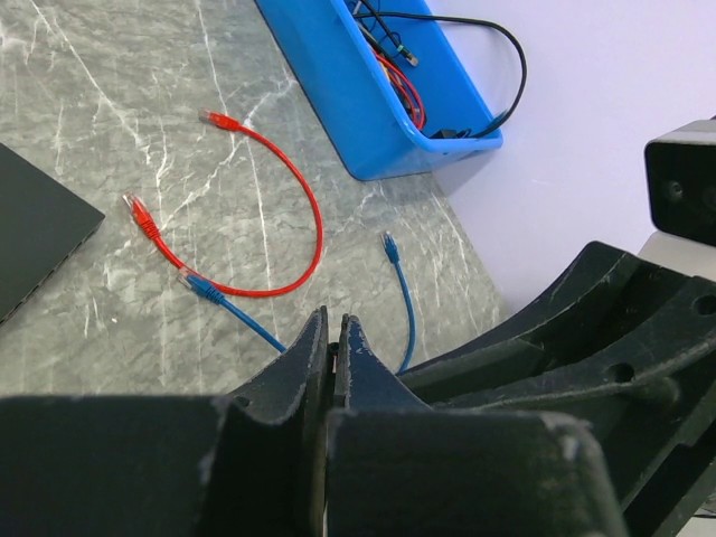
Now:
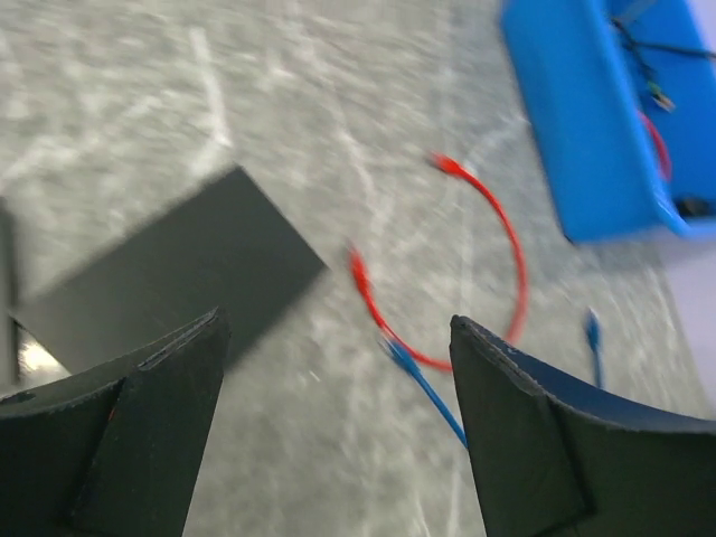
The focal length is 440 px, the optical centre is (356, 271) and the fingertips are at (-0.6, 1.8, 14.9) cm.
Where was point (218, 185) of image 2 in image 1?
out of view
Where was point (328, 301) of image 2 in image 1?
[116, 251]
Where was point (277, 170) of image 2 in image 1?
[32, 135]
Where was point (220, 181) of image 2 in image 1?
out of view
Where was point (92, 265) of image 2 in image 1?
out of view
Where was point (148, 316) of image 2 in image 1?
out of view
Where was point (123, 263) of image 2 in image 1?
out of view
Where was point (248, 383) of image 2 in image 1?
[35, 337]
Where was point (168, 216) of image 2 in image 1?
out of view
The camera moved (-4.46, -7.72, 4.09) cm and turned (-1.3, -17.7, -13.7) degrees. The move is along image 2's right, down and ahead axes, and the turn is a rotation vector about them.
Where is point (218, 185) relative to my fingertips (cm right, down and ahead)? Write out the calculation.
In image 1: out of view, so can't triangulate
Depth by eye ≈ 28.9 cm
Right of the camera = (x - centre x) · depth / focal length = (218 - 356) · 28.9 / 440 = -9.1 cm
Down from the camera = (y - centre y) · depth / focal length = (185 - 271) · 28.9 / 440 = -5.6 cm
From the fingertips = (right, down, depth) - fingertips = (-9.1, -5.6, 28.9) - (-0.6, 1.8, 14.9) = (-8.5, -7.4, 14.0) cm
Between the fingers? no
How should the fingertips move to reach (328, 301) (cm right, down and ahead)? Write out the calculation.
In image 1: (116, 251)
Lens distortion: small
With the camera's turn undone = (116, 251) rotated by (1.3, 17.7, 13.7) degrees = (281, 208)
Shift in y = 208 - 301 = -93 px
Pixels from centre = 208 - 271 = -63 px
Depth = (focal length · move down - pixels from centre · move ahead) / shift = (440 · (-7.72) - (-63) · 4.09) / (-93) = (-3396.8 - (-257.67)) / (-93) = -3139.13 / (-93) = 33.8 cm
Right of the camera = (x - centre x) · depth / focal length = (328 - 356) · 33.8 / 440 = -2.2 cm
Down from the camera = (y - centre y) · depth / focal length = (301 - 271) · 33.8 / 440 = 2.3 cm
From the fingertips = (right, down, depth) - fingertips = (-2.2, 2.3, 33.8) - (-0.6, 1.8, 14.9) = (-1.6, 0.5, 18.9) cm
Between the fingers? no
